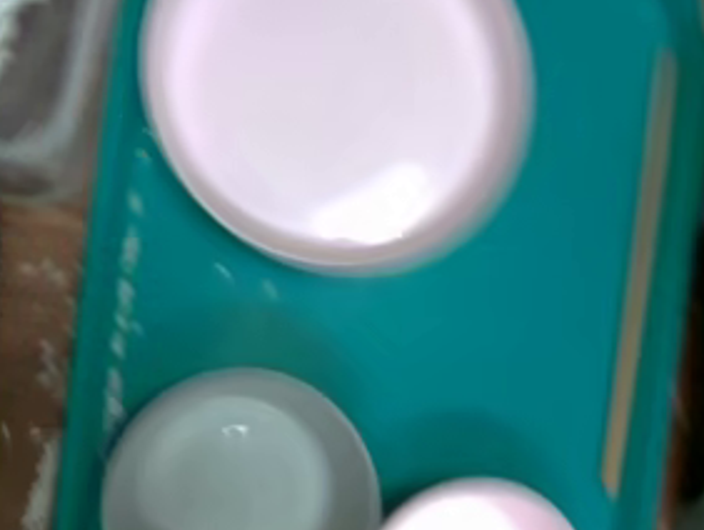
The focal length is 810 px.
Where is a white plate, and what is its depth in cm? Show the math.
Location: (340, 63)
Edges: (146, 93), (530, 93)
Apparent size = 530 - 146 = 384 px
True size ≈ 18.6 cm
Distance from the camera = focal length * true size / apparent size = 810 * 18.6 / 384 = 39.2 cm
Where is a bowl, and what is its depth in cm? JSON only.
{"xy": [240, 513], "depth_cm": 39.9}
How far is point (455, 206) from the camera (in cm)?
40.0
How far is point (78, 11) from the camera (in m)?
0.364
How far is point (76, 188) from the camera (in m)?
0.380
